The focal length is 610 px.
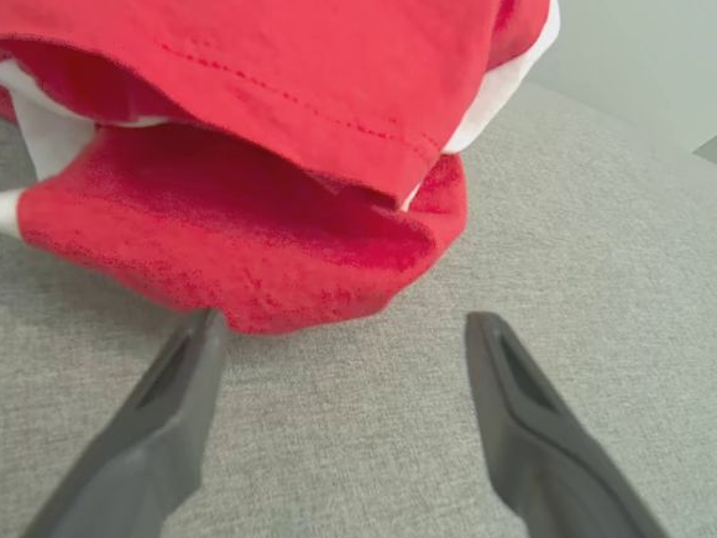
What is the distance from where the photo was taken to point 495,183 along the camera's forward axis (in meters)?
0.29

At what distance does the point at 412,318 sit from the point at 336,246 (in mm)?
77

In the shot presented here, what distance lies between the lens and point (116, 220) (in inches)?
4.77

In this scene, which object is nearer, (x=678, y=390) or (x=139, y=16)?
(x=139, y=16)

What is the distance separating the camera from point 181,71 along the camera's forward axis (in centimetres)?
10.5

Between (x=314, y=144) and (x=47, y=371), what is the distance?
8.4 centimetres

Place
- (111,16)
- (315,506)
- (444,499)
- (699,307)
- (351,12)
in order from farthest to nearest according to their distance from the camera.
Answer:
(699,307) > (444,499) > (315,506) > (351,12) > (111,16)

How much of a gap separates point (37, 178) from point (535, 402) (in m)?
0.14

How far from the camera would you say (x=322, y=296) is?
0.444 ft

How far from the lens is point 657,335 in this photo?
307mm

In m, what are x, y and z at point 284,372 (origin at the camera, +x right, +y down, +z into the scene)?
(-0.020, 0.029, 0.167)

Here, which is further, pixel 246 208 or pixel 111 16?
pixel 246 208

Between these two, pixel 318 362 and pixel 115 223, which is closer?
pixel 115 223

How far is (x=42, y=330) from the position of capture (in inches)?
5.60

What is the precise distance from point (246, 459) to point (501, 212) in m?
0.18

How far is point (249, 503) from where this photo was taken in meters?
0.14

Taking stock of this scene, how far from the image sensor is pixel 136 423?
7.9 cm

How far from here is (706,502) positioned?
0.834 feet

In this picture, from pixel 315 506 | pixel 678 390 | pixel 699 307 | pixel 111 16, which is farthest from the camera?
pixel 699 307

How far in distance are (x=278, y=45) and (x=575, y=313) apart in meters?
0.20

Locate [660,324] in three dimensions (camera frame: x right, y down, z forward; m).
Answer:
(0.154, 0.029, 0.317)

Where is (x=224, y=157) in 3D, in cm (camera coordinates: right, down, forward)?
(-3.0, -2.5, 13.6)

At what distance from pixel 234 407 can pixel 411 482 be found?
0.06 m
